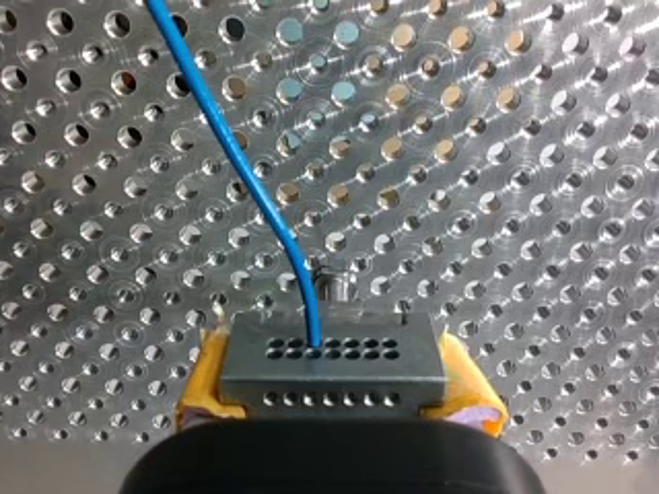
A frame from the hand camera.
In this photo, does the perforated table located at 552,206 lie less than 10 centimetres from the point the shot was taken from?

No

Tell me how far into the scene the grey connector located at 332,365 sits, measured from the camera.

12.3 centimetres

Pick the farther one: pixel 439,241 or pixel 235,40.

Pixel 439,241

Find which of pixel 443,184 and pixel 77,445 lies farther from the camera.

Pixel 77,445

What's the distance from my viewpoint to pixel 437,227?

25.3 centimetres

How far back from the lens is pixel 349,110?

23.3 centimetres

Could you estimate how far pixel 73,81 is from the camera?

23.4 centimetres

